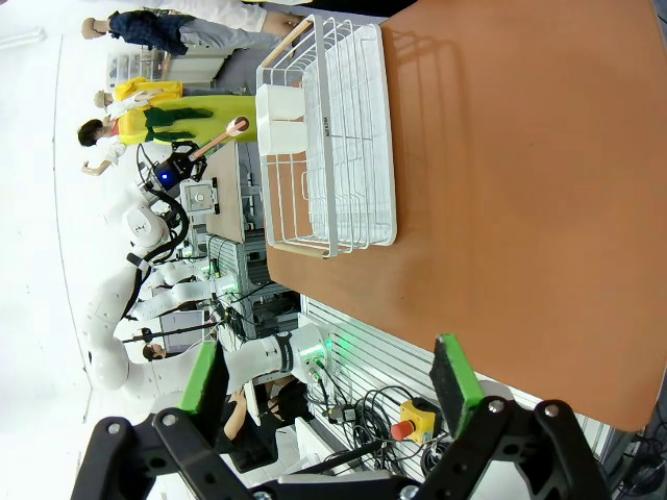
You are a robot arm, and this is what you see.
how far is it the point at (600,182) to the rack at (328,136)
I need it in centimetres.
It's about 39.9 centimetres.
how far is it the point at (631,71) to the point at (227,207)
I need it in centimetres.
It's about 219.0 centimetres.
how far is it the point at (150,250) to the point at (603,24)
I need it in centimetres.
It's about 103.1 centimetres.
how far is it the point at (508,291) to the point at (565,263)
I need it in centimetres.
It's about 10.0 centimetres.
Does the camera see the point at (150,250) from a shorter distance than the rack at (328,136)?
no
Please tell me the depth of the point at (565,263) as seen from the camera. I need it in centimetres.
It's roughly 38.9 centimetres from the lens.
